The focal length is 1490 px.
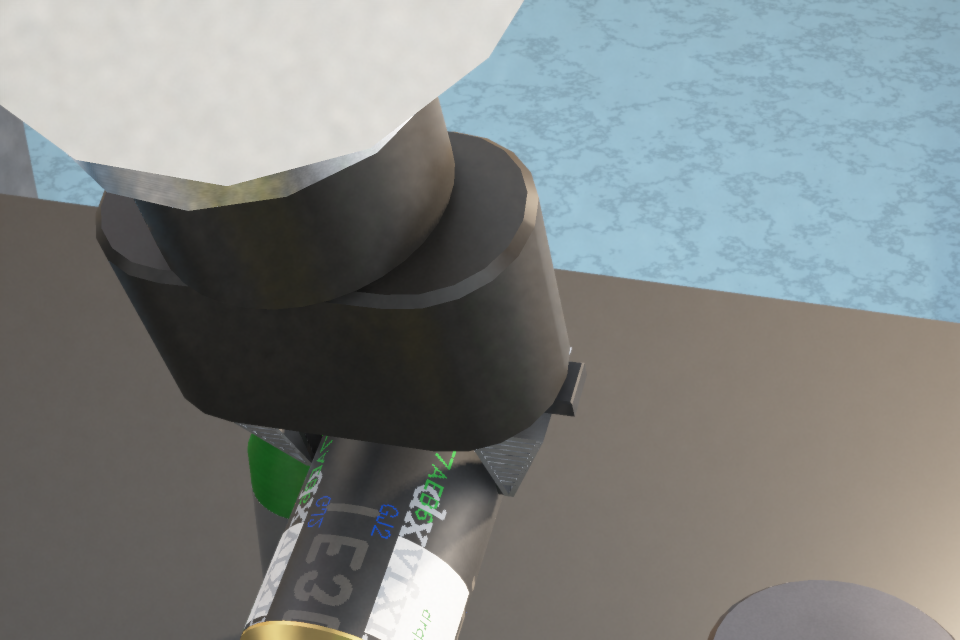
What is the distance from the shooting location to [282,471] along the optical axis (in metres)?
0.51

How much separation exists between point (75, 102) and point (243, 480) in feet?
1.59

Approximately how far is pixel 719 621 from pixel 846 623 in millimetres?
37

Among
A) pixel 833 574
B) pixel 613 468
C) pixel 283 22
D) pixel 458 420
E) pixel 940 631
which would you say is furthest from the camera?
pixel 613 468

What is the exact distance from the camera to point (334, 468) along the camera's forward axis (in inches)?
15.47

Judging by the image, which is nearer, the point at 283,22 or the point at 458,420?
the point at 283,22

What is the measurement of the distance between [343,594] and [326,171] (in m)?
0.13

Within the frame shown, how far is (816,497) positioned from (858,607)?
0.23 metres

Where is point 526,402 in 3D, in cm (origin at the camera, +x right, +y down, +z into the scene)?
(1.1, 1.9, 34.5)

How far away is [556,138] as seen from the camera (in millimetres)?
2710

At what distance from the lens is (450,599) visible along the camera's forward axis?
0.38 meters

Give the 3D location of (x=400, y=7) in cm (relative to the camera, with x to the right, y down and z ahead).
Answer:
(-1.2, -4.8, 23.0)

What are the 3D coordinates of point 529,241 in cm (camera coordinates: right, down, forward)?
(1.1, -1.7, 31.8)

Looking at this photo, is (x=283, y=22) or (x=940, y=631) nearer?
(x=283, y=22)

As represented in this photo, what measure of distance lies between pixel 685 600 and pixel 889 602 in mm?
179

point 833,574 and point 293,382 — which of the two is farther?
point 833,574

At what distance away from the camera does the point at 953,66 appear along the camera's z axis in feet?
9.69

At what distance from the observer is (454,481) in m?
0.39

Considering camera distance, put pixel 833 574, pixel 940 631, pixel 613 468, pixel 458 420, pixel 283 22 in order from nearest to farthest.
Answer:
pixel 283 22 → pixel 458 420 → pixel 940 631 → pixel 833 574 → pixel 613 468

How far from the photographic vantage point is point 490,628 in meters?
0.60

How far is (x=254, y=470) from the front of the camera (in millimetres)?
523

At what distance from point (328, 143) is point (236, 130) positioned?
16mm

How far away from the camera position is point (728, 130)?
273.0 cm
